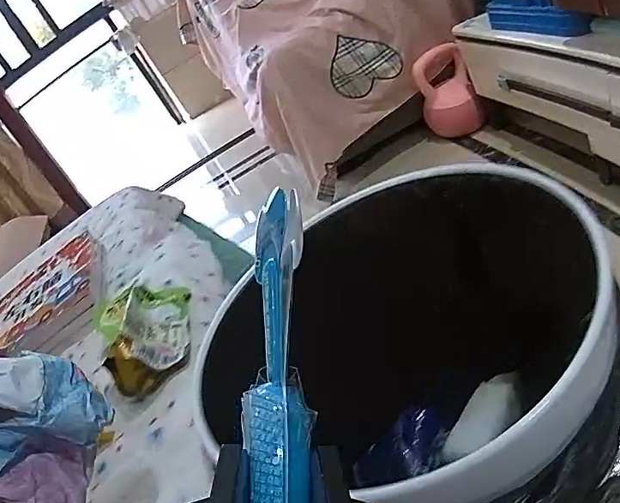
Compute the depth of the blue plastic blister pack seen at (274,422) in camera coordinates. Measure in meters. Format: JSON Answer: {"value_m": 0.110}
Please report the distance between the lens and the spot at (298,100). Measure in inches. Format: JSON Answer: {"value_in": 54.5}
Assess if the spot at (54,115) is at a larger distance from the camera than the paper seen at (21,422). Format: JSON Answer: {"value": true}
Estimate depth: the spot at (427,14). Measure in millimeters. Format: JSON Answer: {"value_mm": 1313}
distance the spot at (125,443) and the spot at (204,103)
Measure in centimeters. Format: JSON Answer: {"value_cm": 351.4}
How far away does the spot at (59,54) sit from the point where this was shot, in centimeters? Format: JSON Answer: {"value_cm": 325.5}
